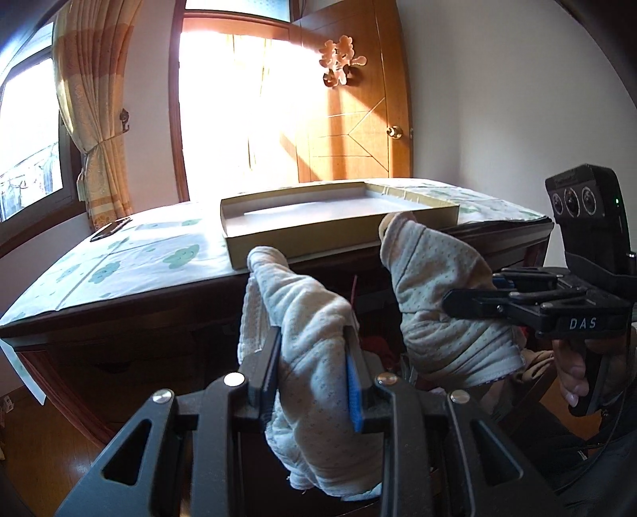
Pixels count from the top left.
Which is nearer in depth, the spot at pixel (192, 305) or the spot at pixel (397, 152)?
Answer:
the spot at pixel (192, 305)
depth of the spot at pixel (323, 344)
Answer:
about 85 mm
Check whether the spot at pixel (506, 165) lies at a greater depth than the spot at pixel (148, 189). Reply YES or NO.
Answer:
NO
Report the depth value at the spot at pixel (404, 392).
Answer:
about 61 mm
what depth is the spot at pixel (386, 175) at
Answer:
about 974 mm
